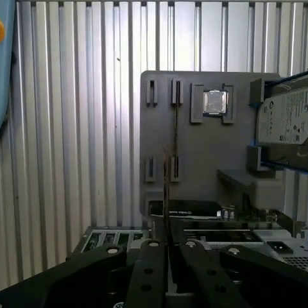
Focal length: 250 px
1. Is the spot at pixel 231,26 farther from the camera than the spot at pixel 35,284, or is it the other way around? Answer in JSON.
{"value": "spot at pixel 231,26"}
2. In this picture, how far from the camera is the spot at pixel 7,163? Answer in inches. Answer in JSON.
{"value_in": 14.7}
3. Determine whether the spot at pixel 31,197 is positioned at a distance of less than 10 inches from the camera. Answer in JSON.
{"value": false}
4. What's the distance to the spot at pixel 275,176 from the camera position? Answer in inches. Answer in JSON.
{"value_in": 15.4}
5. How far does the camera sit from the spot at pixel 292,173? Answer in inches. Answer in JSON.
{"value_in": 15.5}
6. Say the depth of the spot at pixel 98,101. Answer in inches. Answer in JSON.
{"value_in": 14.7}
